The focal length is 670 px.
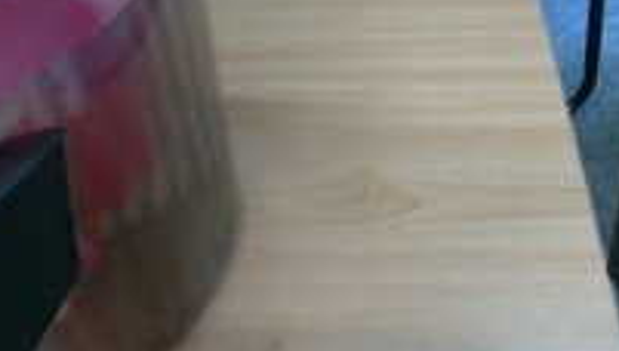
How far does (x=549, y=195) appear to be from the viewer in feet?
0.828

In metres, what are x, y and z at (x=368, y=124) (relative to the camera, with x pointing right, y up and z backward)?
(0.025, 0.022, -0.289)

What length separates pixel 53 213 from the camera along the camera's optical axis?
88 mm

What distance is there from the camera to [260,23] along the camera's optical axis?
351 mm

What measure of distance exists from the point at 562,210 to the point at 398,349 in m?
0.082

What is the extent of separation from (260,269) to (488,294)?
0.079 m

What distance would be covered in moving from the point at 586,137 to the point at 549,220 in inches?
36.31

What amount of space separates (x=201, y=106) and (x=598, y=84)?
1106 mm

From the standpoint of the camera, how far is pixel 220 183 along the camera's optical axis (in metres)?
0.231

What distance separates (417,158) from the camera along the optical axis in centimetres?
27.2

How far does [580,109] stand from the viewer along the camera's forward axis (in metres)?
1.133

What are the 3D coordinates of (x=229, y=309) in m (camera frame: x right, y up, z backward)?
(-0.028, -0.046, -0.234)

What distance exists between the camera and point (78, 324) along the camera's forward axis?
187mm

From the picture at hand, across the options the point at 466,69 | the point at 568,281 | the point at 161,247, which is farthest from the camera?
the point at 466,69

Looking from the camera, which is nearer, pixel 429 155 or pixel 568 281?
pixel 568 281

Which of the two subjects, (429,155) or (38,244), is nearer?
(38,244)

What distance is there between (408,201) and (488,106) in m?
0.064

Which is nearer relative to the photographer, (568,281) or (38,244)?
(38,244)

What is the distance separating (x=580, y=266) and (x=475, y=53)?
12.1 cm

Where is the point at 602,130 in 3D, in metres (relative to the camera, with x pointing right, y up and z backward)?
(0.470, 0.073, -1.098)

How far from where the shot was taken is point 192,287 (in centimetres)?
22.7

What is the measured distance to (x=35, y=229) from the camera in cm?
8.3

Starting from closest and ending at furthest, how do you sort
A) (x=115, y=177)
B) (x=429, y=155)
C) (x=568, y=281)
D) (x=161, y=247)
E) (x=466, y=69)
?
(x=115, y=177), (x=161, y=247), (x=568, y=281), (x=429, y=155), (x=466, y=69)
